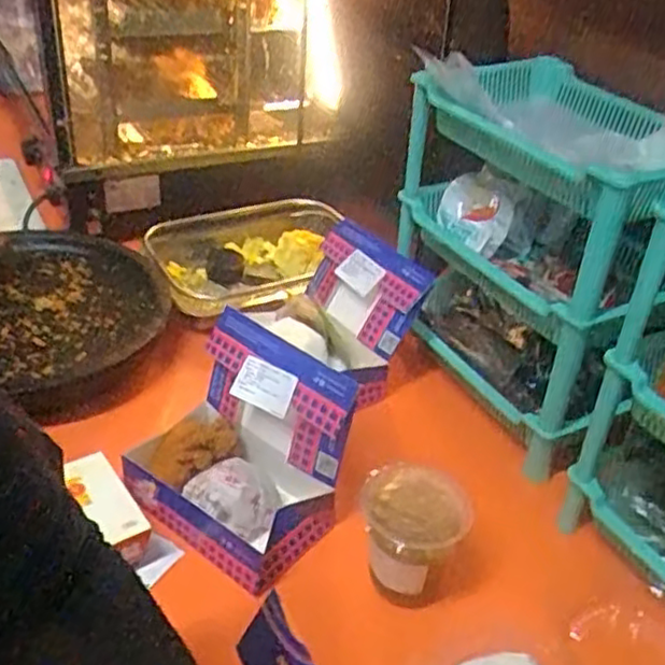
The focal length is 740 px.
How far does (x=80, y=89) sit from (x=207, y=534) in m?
0.693

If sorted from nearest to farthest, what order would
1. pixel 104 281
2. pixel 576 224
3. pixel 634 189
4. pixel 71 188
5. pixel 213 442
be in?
pixel 634 189 → pixel 213 442 → pixel 576 224 → pixel 104 281 → pixel 71 188

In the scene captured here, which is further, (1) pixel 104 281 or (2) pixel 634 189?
(1) pixel 104 281

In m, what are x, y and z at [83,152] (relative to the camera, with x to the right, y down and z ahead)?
(-0.356, -0.257, 1.056)

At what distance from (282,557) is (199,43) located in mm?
818

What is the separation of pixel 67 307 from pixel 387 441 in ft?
1.400

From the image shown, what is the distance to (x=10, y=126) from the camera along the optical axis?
1.495 metres

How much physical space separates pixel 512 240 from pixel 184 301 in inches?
16.11

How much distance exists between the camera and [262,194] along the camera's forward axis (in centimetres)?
111.3

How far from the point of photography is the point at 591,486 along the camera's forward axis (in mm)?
699

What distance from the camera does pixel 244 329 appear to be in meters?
0.709

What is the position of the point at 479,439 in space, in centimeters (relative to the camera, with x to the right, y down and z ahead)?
(16.1, 11.7, 81.9)

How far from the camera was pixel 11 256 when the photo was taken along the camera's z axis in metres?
0.970

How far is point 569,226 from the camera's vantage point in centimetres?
83.2

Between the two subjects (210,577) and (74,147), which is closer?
(210,577)

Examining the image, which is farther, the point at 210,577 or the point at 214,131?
the point at 214,131

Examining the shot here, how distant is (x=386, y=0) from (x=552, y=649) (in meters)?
0.786

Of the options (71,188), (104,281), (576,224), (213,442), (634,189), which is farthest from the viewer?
(71,188)

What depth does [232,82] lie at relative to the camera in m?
1.158

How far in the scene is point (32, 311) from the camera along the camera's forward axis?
2.915 ft

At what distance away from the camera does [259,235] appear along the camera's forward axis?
1.133m

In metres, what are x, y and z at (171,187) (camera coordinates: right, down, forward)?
(-0.239, -0.215, 1.099)

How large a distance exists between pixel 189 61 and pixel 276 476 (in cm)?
72.8
